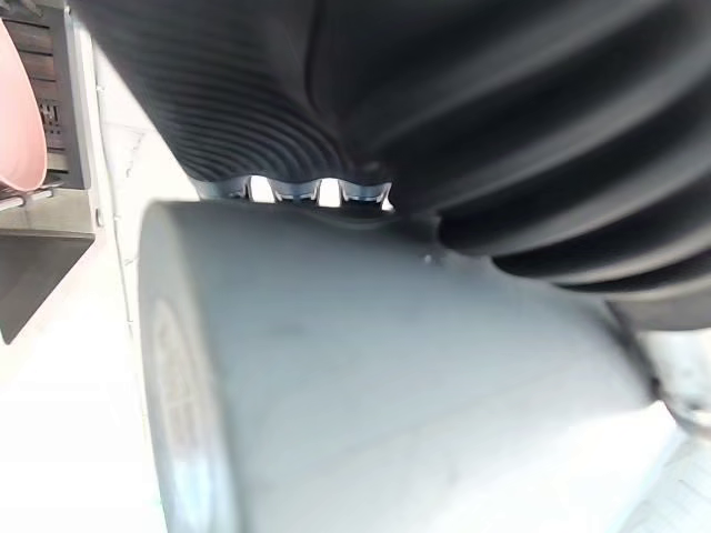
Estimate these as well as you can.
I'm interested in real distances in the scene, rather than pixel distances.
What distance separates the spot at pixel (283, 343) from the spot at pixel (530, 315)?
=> A straight line from the spot at pixel (283, 343) to the spot at pixel (530, 315) would be 5.8 centimeters long.
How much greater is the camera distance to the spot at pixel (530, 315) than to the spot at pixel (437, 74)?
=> From the camera, the spot at pixel (530, 315) is more distant than the spot at pixel (437, 74) by 3.3 centimeters.
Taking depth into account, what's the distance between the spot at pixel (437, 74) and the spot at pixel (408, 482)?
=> Going straight from the spot at pixel (437, 74) to the spot at pixel (408, 482) covers 7.0 centimeters.
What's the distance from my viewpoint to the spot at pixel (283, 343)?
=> The distance from the camera to the spot at pixel (283, 343) is 6.4 centimeters.
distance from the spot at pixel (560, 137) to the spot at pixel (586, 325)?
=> The spot at pixel (586, 325) lies at a distance from the spot at pixel (560, 137) of about 5.6 centimeters.
